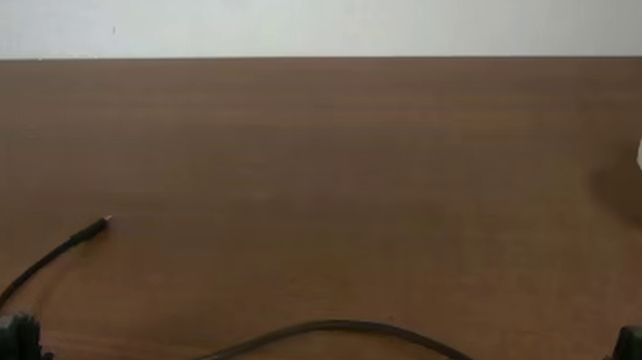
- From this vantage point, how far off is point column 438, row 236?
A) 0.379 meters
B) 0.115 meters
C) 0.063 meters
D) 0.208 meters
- A) 0.379 meters
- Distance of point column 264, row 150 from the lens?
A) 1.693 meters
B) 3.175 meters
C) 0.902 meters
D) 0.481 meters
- D) 0.481 meters
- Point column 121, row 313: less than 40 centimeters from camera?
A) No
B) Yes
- B) Yes
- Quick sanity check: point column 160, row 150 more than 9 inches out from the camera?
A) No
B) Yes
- B) Yes
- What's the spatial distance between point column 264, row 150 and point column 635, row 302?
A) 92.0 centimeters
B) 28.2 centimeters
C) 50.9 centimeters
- B) 28.2 centimeters
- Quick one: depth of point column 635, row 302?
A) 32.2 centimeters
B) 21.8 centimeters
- A) 32.2 centimeters
